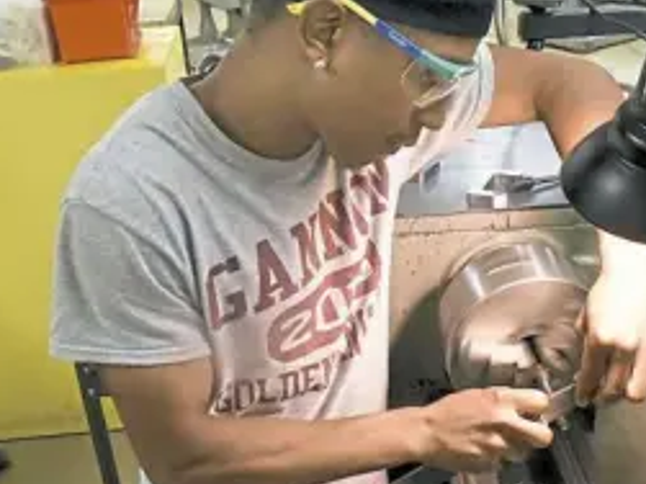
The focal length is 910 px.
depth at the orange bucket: 196 cm.
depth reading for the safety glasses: 87 cm.
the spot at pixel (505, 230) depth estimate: 140 cm.
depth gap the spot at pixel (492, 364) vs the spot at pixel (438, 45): 36 cm.
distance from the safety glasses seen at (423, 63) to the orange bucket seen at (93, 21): 129 cm.
